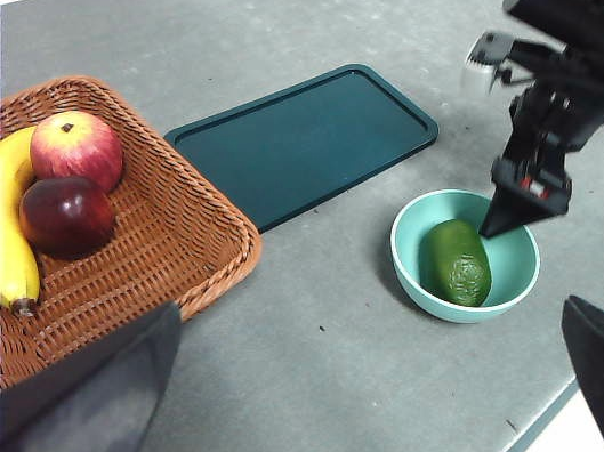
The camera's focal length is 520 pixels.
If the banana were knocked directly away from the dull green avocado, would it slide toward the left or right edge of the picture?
left
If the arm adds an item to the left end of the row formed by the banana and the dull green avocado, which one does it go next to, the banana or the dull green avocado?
the banana
